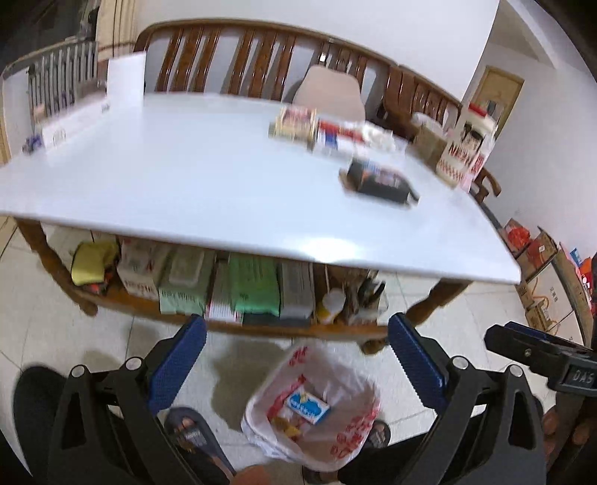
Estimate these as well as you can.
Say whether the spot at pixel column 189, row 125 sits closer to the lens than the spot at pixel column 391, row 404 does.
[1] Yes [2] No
1
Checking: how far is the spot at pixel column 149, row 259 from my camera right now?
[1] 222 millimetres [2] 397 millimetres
2
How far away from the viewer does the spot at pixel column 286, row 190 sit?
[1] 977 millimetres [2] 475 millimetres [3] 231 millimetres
3
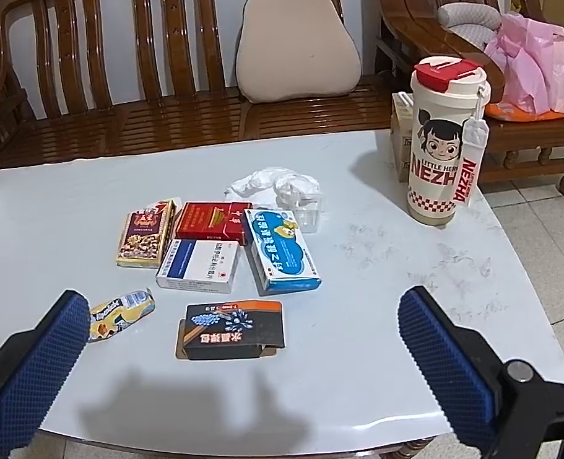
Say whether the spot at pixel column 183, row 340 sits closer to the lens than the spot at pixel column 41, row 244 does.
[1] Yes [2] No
1
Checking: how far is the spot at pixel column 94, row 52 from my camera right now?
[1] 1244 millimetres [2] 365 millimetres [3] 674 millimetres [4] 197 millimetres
1
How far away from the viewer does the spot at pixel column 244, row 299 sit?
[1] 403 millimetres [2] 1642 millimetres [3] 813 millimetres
1
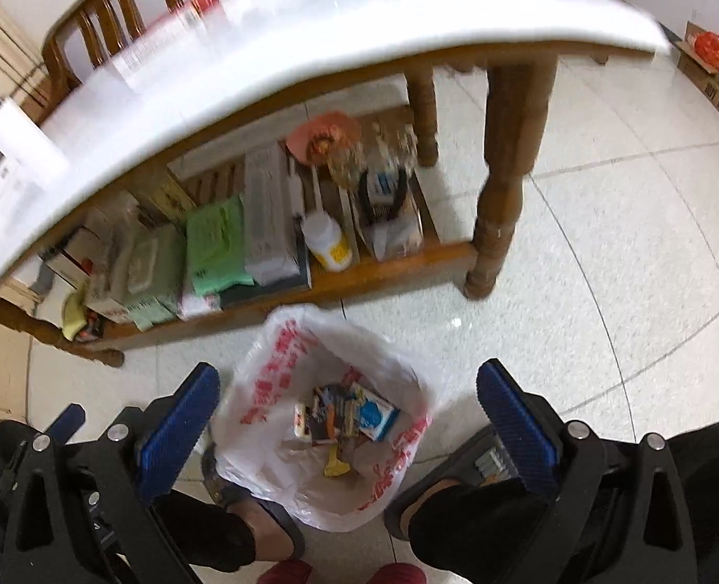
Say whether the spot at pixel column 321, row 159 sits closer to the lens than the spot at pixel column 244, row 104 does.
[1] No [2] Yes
1
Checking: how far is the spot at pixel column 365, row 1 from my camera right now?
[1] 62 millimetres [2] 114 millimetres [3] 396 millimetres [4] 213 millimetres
2
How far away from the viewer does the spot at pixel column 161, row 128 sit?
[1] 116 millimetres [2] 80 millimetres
1
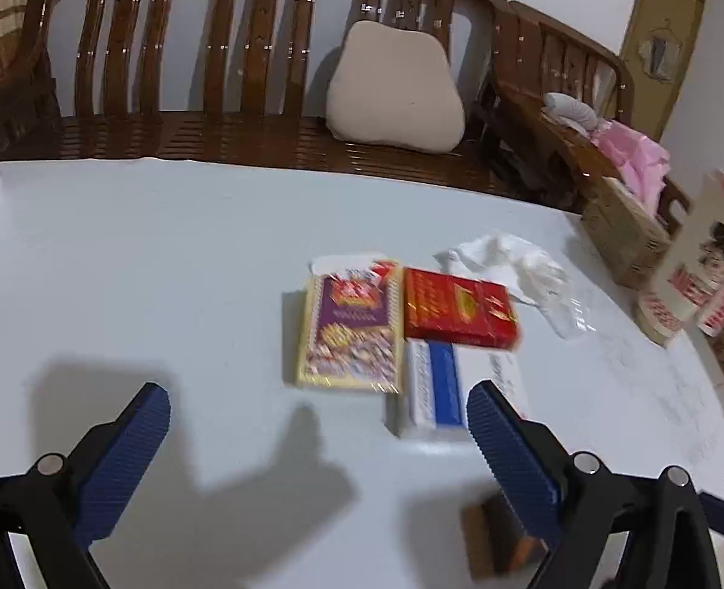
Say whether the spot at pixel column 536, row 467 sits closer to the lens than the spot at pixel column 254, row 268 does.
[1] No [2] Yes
2
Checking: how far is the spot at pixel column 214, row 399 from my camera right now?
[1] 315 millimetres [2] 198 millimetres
2
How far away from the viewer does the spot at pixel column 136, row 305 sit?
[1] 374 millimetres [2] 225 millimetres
2
